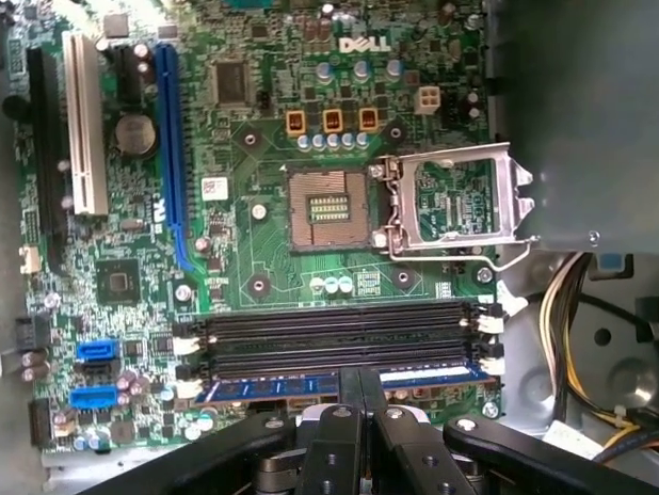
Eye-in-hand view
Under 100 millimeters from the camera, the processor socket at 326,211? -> no
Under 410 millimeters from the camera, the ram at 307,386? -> yes
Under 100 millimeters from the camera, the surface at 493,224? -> no
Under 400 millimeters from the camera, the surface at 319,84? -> yes
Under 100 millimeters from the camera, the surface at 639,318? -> no
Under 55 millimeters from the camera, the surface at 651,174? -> no
